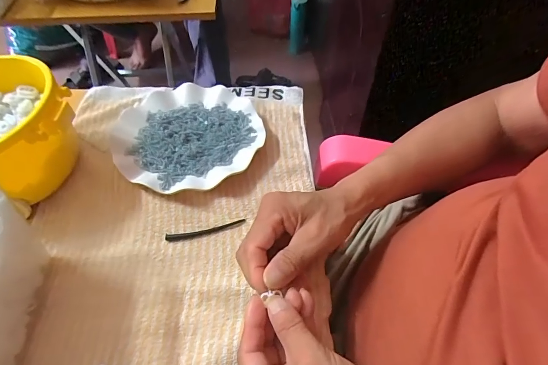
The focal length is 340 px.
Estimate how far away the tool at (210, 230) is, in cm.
37.2
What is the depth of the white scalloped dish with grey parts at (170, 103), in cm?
43.8
